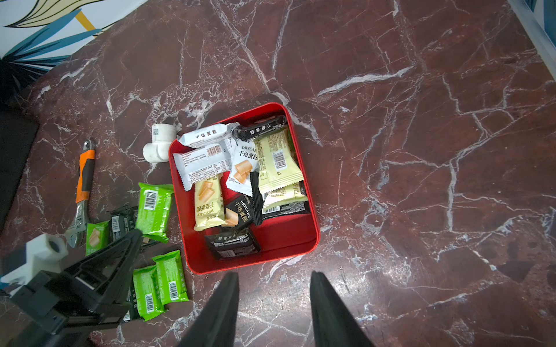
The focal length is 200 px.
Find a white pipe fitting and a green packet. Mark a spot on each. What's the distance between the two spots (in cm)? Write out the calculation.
White pipe fitting: at (165, 134), depth ≈ 32.7 cm
Green packet: at (170, 277), depth ≈ 32.5 cm
Difference in the image plane ≈ 22.3 cm
Depth difference = 32.7 − 32.5 = 0.2 cm
Distance = √(difference in the image plane² + depth difference²) = √(22.3² + 0.2²) = 22.3 cm
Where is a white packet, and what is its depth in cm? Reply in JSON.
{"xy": [244, 162], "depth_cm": 28.4}
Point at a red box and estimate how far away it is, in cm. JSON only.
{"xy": [286, 235], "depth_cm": 29.2}
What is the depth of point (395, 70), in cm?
27.5
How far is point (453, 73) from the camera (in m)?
0.257
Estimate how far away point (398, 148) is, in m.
0.267
